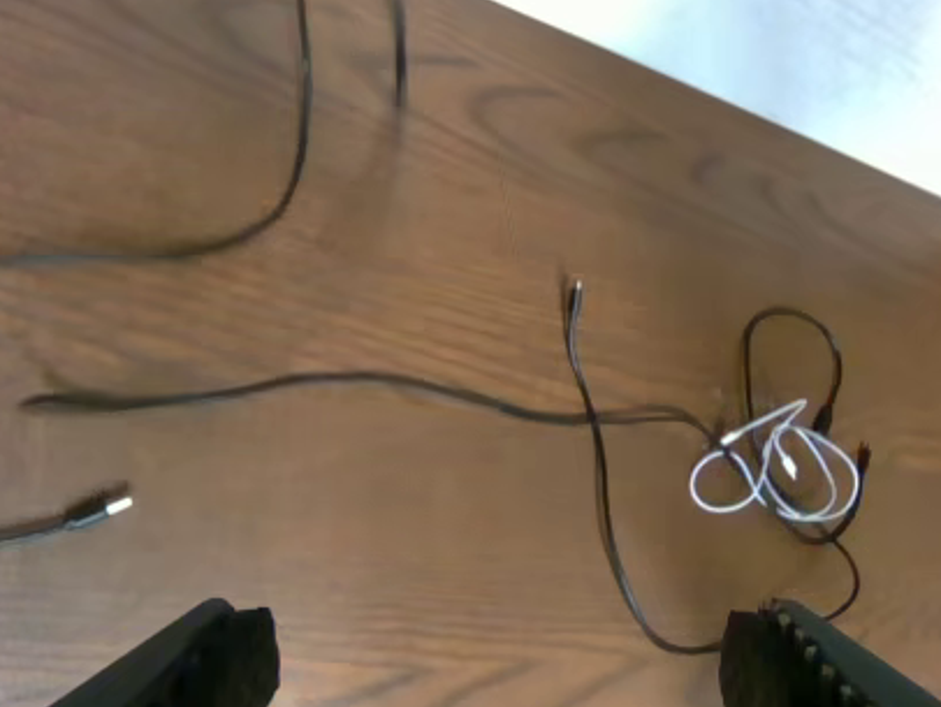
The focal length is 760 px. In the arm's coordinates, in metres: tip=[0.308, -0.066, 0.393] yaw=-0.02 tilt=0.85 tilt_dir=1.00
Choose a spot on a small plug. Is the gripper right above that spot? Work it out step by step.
Small plug: at (110, 501)
Where the gripper would land: (140, 570)
Error right in the picture ≈ -0.021 m
Error up in the picture ≈ 0.038 m
Picture right, in the arm's axes = (cos(yaw), sin(yaw)) = (cos(-0.02), sin(-0.02)) = (1.000, -0.020)
Picture up, in the arm's axes = (-sin(yaw), cos(yaw)) = (0.020, 1.000)
Move = error right · picture right + error up · picture up = -0.021 · (1.000, -0.020) + 0.038 · (0.020, 1.000) = (-0.020, 0.038) m
New position = tip + move = (0.308, -0.066) + (-0.020, 0.038) = (0.288, -0.028) m
Length of the move = √((-0.020)² + 0.038²) = 0.043 m
Lined up (within 0.02 m)? 0.043 ≥ 0.02, so no
